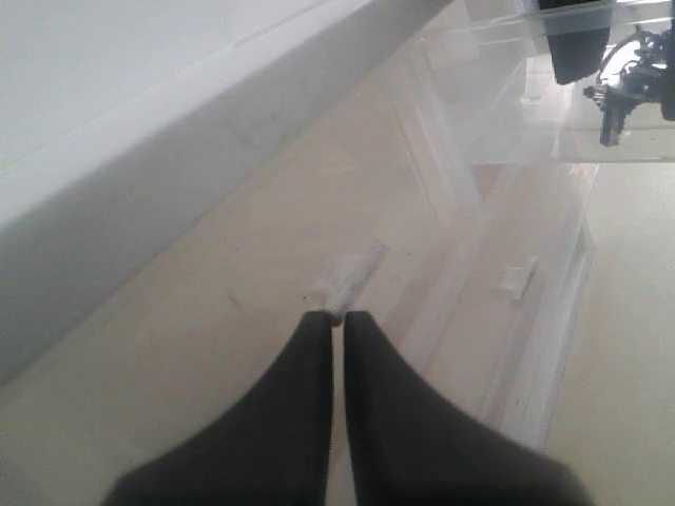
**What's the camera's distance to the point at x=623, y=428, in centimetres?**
About 27.3 centimetres

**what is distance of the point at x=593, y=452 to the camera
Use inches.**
About 10.6 inches

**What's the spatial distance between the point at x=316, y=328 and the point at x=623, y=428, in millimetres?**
About 244 millimetres

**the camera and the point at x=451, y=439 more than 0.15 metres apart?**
No

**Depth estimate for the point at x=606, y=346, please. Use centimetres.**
About 32.0 centimetres

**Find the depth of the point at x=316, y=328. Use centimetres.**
About 10.3 centimetres

